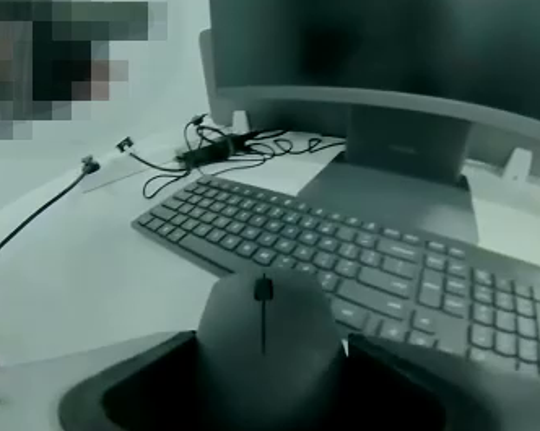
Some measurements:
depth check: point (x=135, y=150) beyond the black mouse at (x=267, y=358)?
Yes
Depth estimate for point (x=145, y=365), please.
6.9 cm
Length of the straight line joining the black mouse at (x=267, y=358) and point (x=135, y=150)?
64.3 cm
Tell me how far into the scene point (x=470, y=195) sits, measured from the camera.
27.7 cm
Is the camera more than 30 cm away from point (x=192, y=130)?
Yes
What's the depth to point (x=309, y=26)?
23.7 cm
